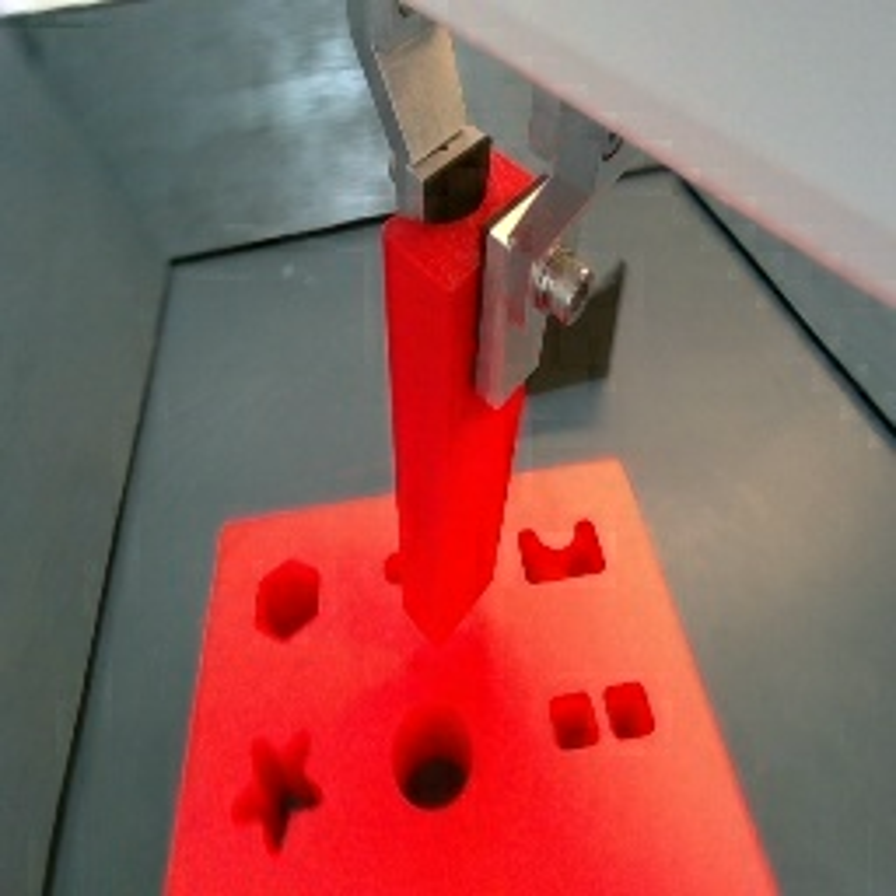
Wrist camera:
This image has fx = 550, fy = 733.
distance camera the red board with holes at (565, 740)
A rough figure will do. Approx. 10in.
